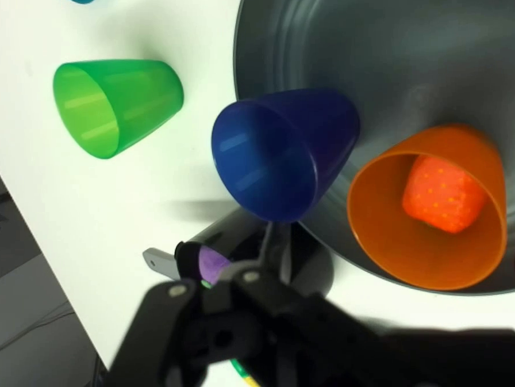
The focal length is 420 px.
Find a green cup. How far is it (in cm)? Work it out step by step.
Location: (128, 101)
Opposite edges: (115, 59), (122, 151)
Span in the image = sqrt((122 - 115)^2 + (151 - 59)^2) = 92 px
True span: about 7.3 cm
Distance from the camera = focal length * true span / span in the image = 420 * 7.3 / 92 = 33.3 cm
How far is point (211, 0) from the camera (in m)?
0.323
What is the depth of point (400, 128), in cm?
28.0
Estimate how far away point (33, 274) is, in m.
2.515
